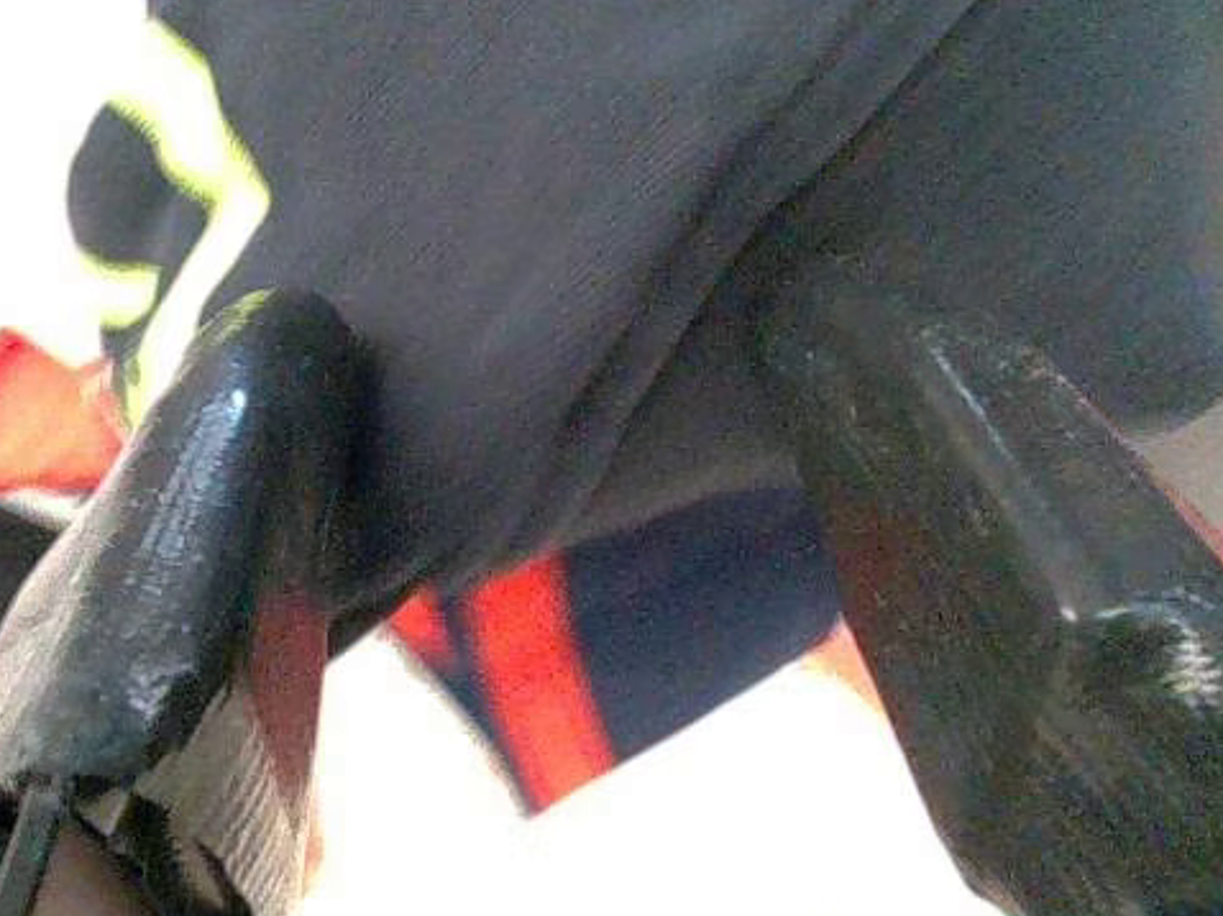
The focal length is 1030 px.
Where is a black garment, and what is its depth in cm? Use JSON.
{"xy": [533, 42], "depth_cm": 9.4}
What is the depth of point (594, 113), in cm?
9.0
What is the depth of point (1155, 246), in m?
0.101
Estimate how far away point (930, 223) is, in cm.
9.4
